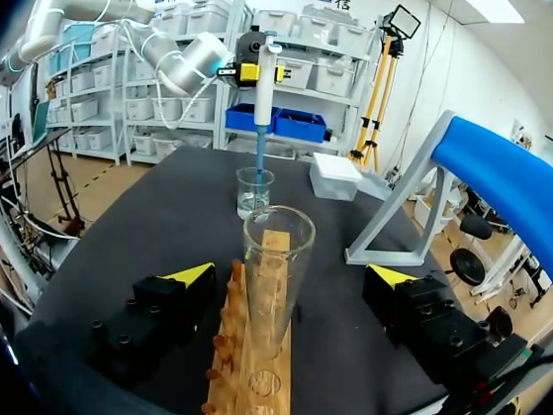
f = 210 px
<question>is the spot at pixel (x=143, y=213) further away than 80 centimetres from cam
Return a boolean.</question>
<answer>False</answer>
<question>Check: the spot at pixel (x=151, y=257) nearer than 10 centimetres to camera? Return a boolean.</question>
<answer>False</answer>
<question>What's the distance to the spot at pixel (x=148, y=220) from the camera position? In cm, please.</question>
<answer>33.6</answer>
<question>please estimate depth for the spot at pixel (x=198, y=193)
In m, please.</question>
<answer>0.433</answer>
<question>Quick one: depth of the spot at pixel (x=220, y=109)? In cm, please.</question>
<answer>161.4</answer>
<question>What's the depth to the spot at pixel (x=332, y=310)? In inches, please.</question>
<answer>9.8</answer>
